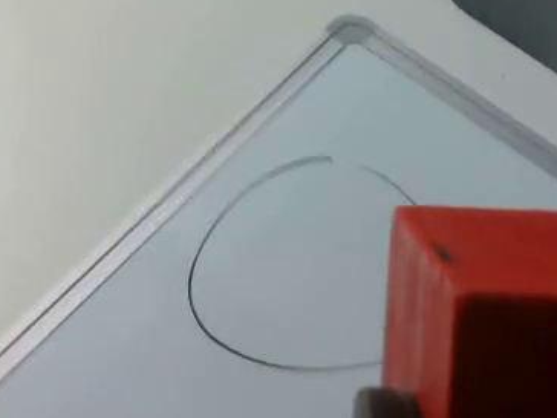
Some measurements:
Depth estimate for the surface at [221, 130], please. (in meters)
0.531 m

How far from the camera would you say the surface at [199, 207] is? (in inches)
19.9 in

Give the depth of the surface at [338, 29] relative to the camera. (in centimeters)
57.0 cm

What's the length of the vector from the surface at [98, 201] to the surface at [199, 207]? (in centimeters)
5.6 cm

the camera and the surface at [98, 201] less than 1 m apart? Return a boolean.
True

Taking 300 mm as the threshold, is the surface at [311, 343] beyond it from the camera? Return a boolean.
True

